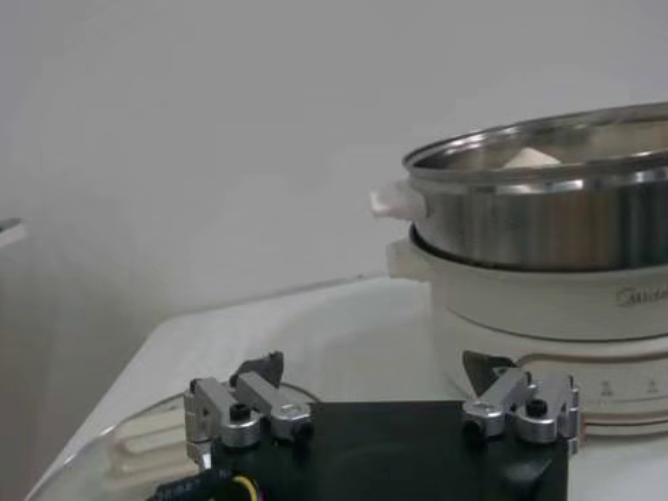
(1) Tell me the distance from the viewpoint to the steamer @ 592,204. I need it in inches. Digits only.
Solution: 10.7
(2) Say the depth of the spot at pixel 17,27. I need it in inches. Digits only.
Solution: 24.7
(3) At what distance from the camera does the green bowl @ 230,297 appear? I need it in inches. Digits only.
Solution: Not visible
